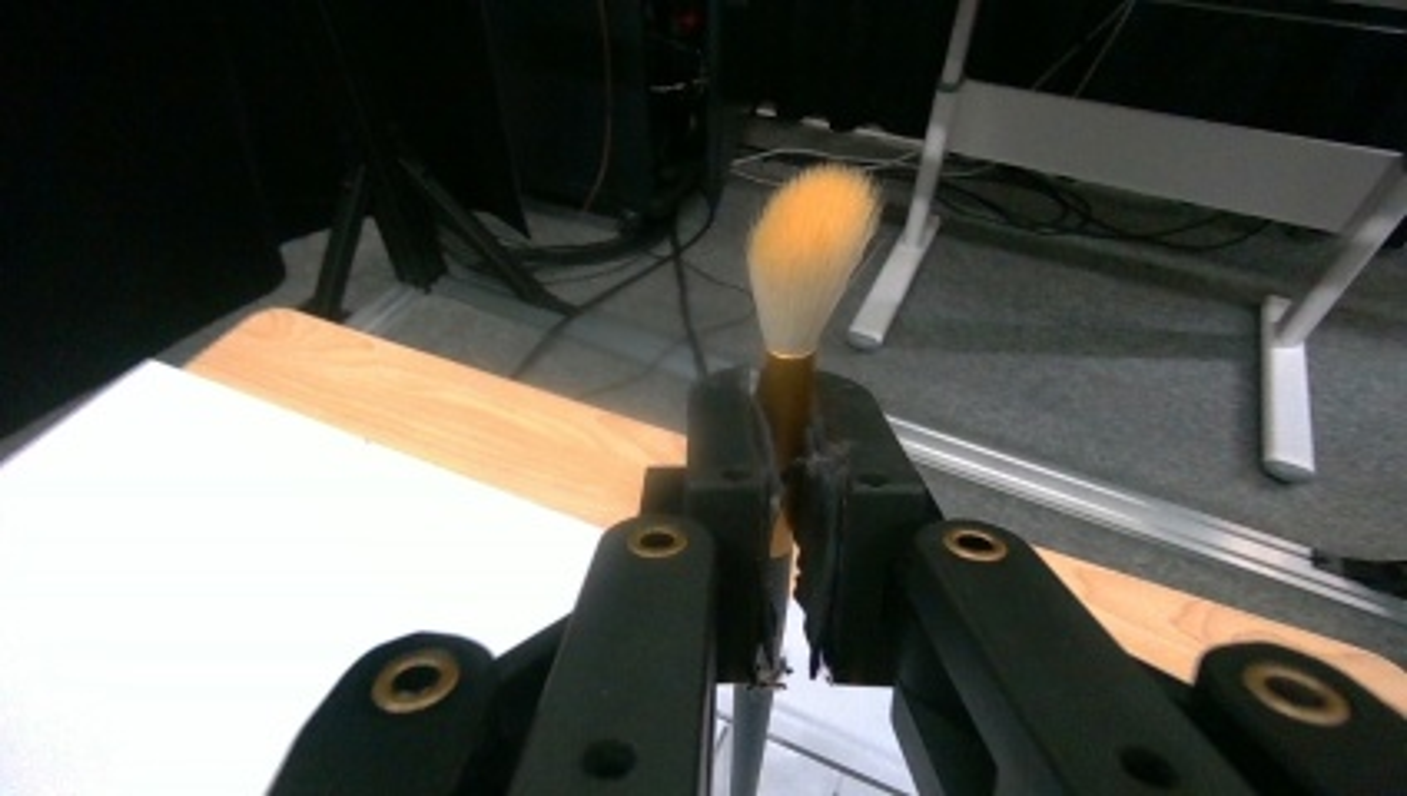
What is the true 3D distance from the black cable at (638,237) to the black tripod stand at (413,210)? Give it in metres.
0.492
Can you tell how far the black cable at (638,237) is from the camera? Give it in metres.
1.685
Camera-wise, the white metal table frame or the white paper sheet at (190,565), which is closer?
white paper sheet
